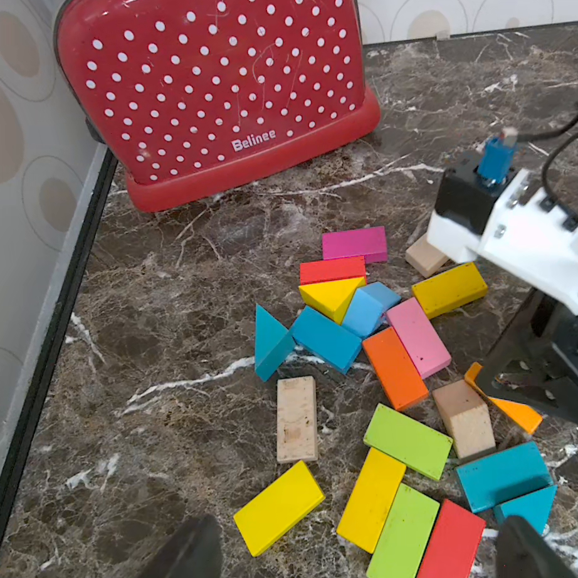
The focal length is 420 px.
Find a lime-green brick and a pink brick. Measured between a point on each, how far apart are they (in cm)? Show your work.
Lime-green brick: at (397, 558), depth: about 27.8 cm
Pink brick: at (414, 328), depth: about 35.0 cm
Gap in the image plane: about 14.0 cm
Depth gap = 35.0 - 27.8 = 7.2 cm
Total distance = sqrt(gap in the image plane^2 + depth gap^2) = sqrt(14.0^2 + 7.2^2) = 15.7 cm
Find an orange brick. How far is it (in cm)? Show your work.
Position in the image: (392, 365)
Opposite edges: (377, 333), (413, 404)
Span in the image = sqrt((413 - 377)^2 + (404 - 333)^2) = 80 px
Physical span: about 6.1 cm
Depth = focal length * physical span / span in the image = 420 * 6.1 / 80 = 32.0 cm
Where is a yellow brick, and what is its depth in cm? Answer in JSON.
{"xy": [284, 503], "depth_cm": 30.1}
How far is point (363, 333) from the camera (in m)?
0.360
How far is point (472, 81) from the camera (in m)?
0.499
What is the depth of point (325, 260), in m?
0.390
